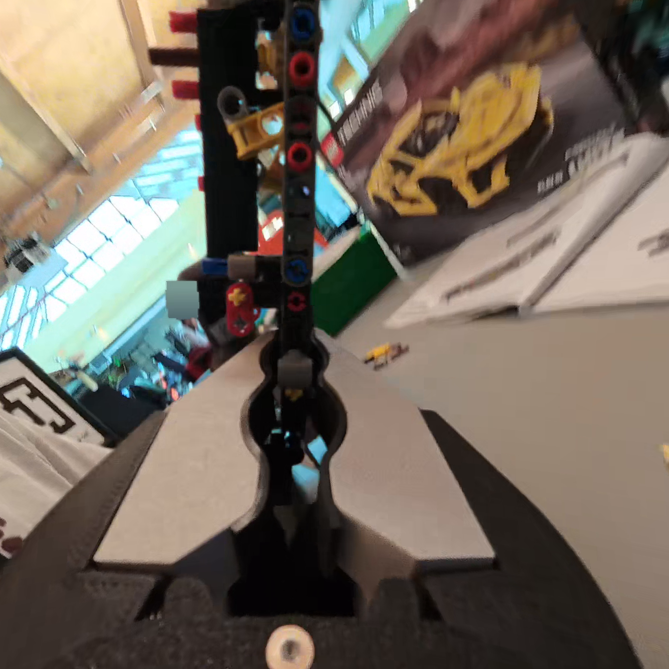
Q: I'd like the distance from the camera to the spot at (278, 296). Measure in centimetres.
A: 11.8 centimeters
Q: Can you tell how far the spot at (463, 549) is from the camera? Measure in centimetres.
A: 6.4 centimeters
Q: Compute the depth of the spot at (299, 80) in camera coordinates. Measure in centimetres.
A: 9.7 centimeters
Q: Which sits in front relative to the camera, the spot at (583, 117) or the spot at (267, 90)?
A: the spot at (267, 90)
